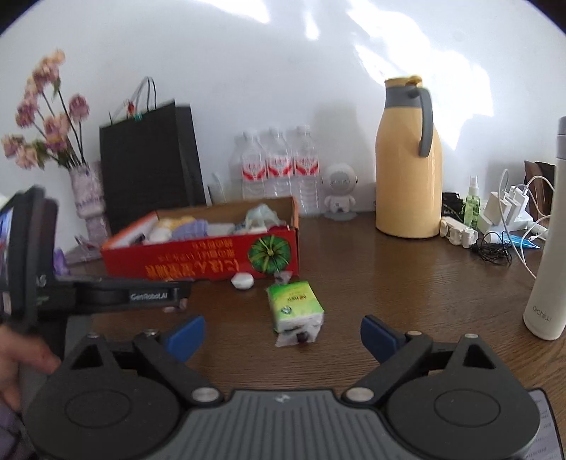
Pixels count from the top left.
> Suppose a sound pulse were emitted from the camera. Which would it hit later, the flower vase or the white cap near [242, 280]?
A) the flower vase B) the white cap
A
> Which way, left or right, is the correct direction to pan the camera to centre the yellow thermos jug?
A) left B) right
B
> Which way should I push the tissue pack to get it closer to the flower vase: left or right, from the camera's view?
A) right B) left
B
> If the photo is rotated 90 degrees clockwise, which ends up farther right: the yellow thermos jug or the white cap near [242, 280]?
A) the white cap B) the yellow thermos jug
B
> Which way should a virtual pan shift the view, left or right, so that the black paper bag near [148, 162] drifts toward the centre?
A) left B) right
A
> Poking the yellow thermos jug so it moves away from the image's vertical centre line: right or left side?
A) right B) left
B
